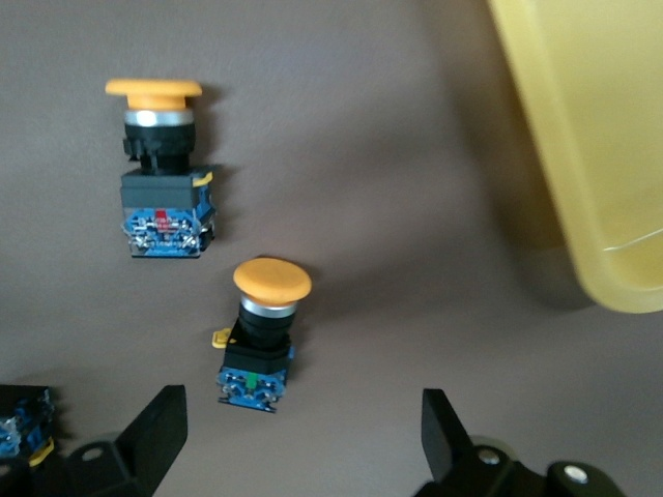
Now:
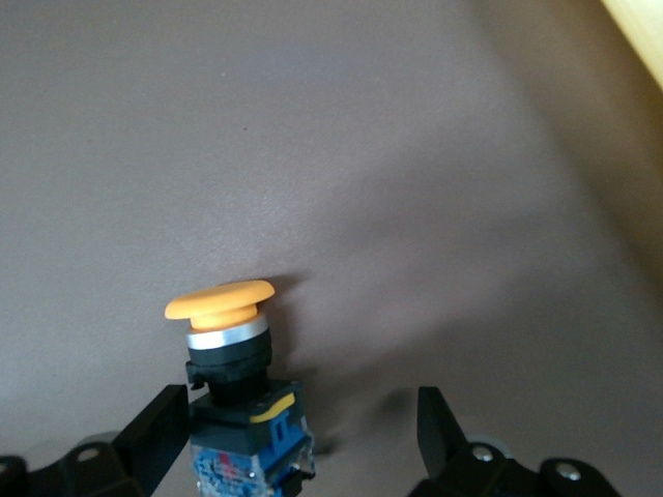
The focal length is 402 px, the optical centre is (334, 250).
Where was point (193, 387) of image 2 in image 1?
[129, 159]
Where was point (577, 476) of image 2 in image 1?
on the gripper
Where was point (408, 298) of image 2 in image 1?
[308, 121]
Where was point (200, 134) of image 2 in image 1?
out of view
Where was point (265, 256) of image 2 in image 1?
[195, 69]
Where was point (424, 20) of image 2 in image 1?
out of view
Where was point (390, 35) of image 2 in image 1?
out of view
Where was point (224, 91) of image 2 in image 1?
out of view
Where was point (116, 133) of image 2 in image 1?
out of view
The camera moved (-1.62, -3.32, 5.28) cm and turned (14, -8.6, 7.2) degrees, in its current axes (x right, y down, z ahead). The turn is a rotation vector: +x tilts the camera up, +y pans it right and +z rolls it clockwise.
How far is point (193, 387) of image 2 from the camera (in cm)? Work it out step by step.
Match in image 1: (129, 159)
Lens distortion: small
Corrected for the turn = (129, 159) rotated by (-14, 8.6, -7.2) degrees = (200, 282)
Shift in y = 282 - 387 = -105 px
Pixels from centre = 282 - 250 = 32 px
Depth = (focal length * move down - pixels from centre * move ahead) / shift = (402 * (-3.32) - 32 * 5.28) / (-105) = (-1334.64 - 168.96) / (-105) = -1503.6 / (-105) = 14.3 cm
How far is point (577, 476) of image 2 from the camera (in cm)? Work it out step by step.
Match in image 1: it moves with the camera, so can't triangulate
Depth by eye ~ 9.3 cm
